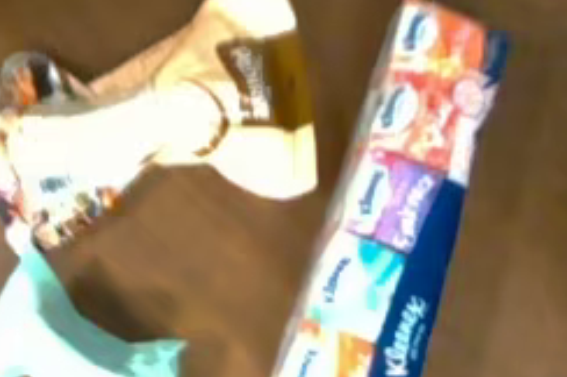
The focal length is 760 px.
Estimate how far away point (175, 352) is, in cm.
43.3
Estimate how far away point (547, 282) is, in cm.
48.9
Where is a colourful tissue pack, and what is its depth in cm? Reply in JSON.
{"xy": [352, 354], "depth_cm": 41.4}
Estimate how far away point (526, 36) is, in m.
0.550
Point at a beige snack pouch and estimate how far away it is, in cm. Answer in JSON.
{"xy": [203, 101], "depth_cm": 47.6}
